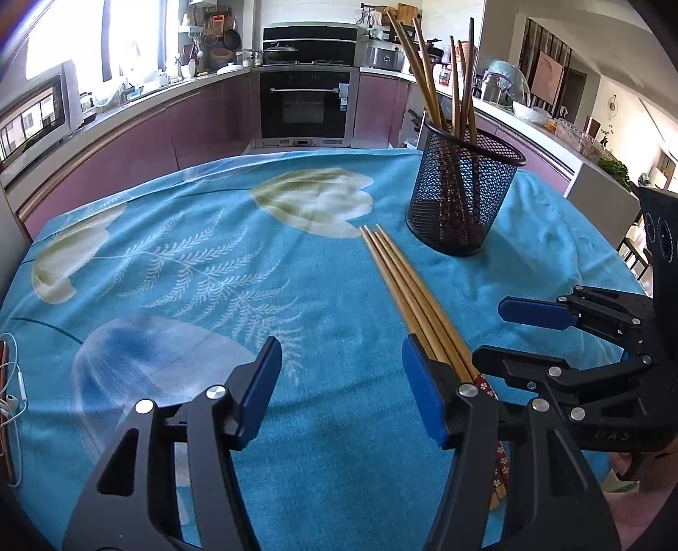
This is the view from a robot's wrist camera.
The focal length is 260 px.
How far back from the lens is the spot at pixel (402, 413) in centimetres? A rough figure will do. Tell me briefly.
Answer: It's roughly 12cm from the lens.
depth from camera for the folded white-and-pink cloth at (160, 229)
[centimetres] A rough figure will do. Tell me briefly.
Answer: I can't spot any folded white-and-pink cloth.
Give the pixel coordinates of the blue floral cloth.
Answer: (212, 271)
